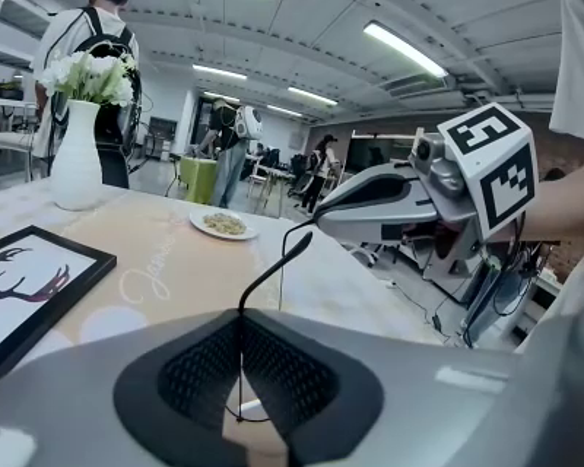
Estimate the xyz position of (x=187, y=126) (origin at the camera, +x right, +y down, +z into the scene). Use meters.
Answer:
(-2.262, -2.391, 4.123)

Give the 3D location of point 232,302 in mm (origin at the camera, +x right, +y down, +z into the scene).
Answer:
(-68, 85, 255)

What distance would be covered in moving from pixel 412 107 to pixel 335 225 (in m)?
5.313

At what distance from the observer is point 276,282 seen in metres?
0.330

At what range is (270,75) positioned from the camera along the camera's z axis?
4153 millimetres

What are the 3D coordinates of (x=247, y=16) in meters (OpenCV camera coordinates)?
(-0.465, -3.103, 2.222)

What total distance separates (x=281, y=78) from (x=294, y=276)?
5259mm

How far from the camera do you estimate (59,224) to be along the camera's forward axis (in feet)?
0.741

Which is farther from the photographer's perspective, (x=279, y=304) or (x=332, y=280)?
(x=332, y=280)

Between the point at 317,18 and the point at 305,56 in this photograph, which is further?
the point at 305,56

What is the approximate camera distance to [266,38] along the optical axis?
2.742 m

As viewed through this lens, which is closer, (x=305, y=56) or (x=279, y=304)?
(x=279, y=304)

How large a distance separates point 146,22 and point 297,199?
4.172 metres

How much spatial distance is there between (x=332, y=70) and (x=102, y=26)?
413.0 cm

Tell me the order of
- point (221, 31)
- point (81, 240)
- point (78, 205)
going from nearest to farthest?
point (81, 240) < point (78, 205) < point (221, 31)

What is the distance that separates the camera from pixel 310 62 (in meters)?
3.307

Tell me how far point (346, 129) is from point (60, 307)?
220.02 inches

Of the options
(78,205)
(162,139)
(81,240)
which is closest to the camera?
(81,240)

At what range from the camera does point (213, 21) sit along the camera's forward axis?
2.344 meters

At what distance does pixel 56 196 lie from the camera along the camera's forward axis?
24.5 centimetres

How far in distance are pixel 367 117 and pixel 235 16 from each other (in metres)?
3.598

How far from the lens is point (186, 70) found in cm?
375.7

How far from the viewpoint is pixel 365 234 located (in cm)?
19.8
